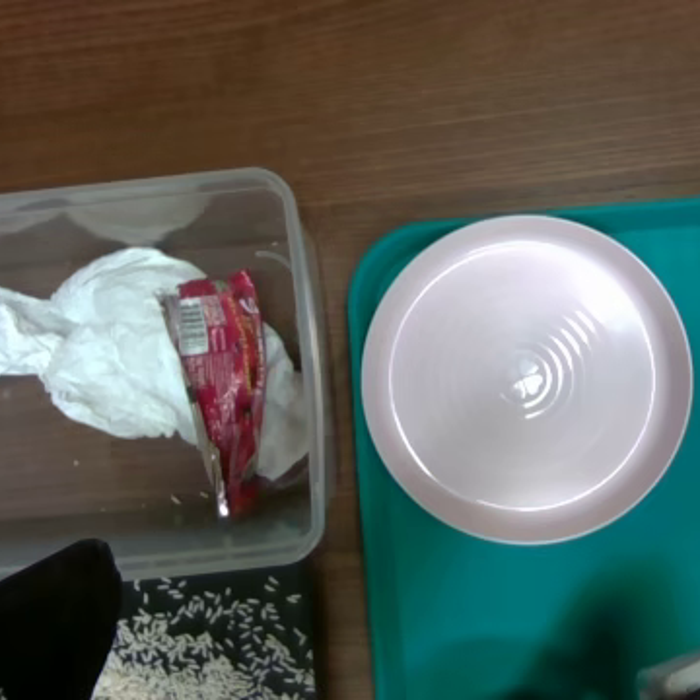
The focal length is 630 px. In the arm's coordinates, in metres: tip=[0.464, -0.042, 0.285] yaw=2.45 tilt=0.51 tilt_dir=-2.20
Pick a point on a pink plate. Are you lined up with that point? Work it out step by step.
Pink plate: pixel (527, 372)
Going straight down, the gripper lands at: (438, 434)
Gap right in the image ≈ 0.053 m
Gap up in the image ≈ 0.038 m
Image right, in the arm's axes = (cos(yaw), sin(yaw)) = (cos(2.45), sin(2.45)) = (-0.770, 0.638)
Image up, in the arm's axes = (-sin(yaw), cos(yaw)) = (-0.638, -0.770)
Move = gap right * image right + gap up * image up = 0.053 * (-0.770, 0.638) + 0.038 * (-0.638, -0.770) = (-0.065, 0.005) m
Target = tip + move = (0.464, -0.042) + (-0.065, 0.005) = (0.399, -0.037) m
Distance to move = sqrt((-0.065)^2 + 0.005^2) = 0.065 m
Lined up (within 0.02 m)? 0.065 >= 0.02, so no
